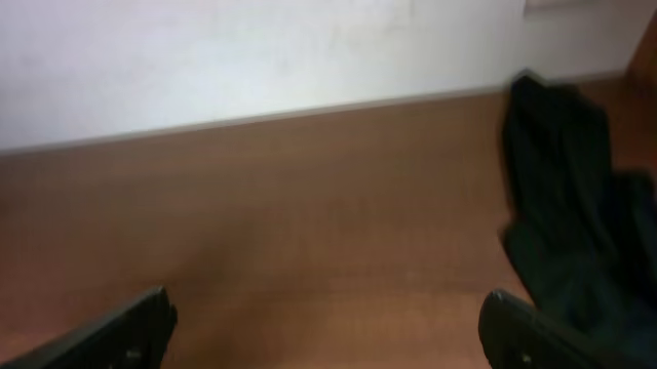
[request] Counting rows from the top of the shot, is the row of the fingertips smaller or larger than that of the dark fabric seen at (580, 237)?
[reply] larger
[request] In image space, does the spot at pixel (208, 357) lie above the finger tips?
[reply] no
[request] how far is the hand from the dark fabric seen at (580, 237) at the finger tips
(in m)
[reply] about 0.394 m
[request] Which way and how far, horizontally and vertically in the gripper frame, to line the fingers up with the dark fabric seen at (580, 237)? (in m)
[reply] right by 0.282 m / down by 0.136 m
